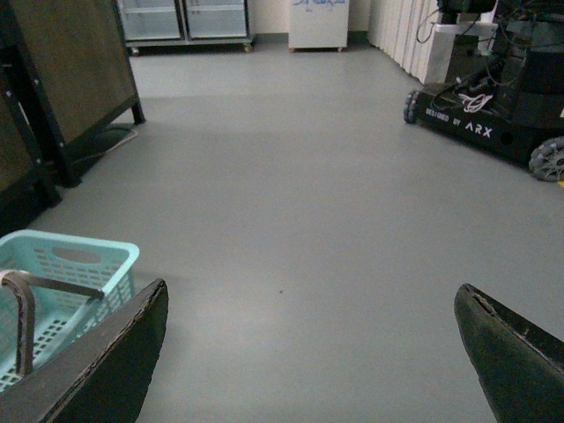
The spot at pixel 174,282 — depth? Around 82.5 cm
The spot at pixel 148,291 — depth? Around 9.0 cm
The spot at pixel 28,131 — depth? Around 102.3 cm
